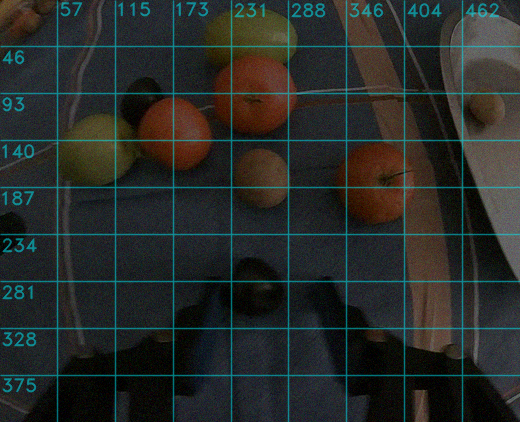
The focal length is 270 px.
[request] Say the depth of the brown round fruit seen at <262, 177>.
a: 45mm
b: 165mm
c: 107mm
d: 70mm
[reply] c
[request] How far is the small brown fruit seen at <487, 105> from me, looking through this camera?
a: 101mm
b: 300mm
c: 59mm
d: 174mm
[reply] a
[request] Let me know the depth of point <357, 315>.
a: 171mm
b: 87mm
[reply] b
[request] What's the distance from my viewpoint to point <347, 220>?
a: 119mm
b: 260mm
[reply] a
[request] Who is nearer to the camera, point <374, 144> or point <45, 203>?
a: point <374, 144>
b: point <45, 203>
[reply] a
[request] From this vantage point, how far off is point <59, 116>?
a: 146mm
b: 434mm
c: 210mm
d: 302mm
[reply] a
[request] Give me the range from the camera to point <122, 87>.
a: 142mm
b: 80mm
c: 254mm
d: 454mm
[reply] a
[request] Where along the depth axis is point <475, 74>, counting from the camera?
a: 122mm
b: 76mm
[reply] a
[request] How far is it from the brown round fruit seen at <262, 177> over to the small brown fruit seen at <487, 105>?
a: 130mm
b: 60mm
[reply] a
